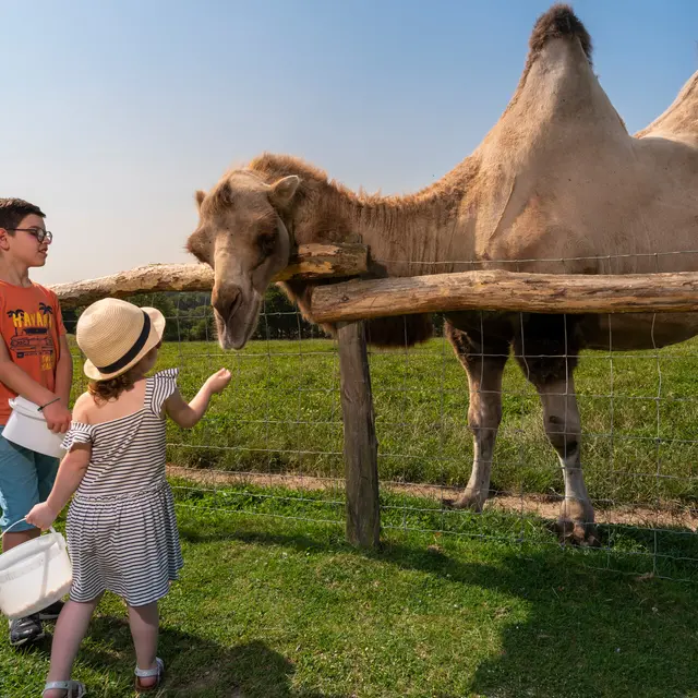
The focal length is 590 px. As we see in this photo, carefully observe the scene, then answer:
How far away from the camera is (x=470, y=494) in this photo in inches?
188

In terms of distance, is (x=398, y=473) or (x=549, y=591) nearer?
(x=549, y=591)

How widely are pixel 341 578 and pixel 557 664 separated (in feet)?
4.23

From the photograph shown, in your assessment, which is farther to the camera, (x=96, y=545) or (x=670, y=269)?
(x=670, y=269)

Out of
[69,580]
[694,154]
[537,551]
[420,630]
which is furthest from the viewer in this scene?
[694,154]

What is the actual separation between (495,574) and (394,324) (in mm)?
1975

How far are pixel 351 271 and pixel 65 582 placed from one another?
236 centimetres

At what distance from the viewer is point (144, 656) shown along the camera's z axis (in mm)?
2586

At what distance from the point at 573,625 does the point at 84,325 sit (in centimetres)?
279

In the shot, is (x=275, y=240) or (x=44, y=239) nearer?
(x=44, y=239)

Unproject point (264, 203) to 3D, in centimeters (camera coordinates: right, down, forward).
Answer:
(-59, -102, 414)

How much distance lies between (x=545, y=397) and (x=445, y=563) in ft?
4.53

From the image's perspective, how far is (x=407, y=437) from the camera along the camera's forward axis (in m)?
6.16

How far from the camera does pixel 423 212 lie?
4547mm

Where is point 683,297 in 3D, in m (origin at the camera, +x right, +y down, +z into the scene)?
(1.72, -0.27, 3.04)

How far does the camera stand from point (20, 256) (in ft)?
10.1

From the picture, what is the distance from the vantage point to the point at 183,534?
4.29 meters

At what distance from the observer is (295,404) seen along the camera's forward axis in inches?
303

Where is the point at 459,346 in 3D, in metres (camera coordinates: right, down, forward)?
(0.94, -0.02, 5.05)

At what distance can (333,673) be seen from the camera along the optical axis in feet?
8.96

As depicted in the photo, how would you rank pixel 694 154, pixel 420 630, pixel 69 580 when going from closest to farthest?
pixel 69 580
pixel 420 630
pixel 694 154

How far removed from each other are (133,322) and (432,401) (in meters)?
5.66

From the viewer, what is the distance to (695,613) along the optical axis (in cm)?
314
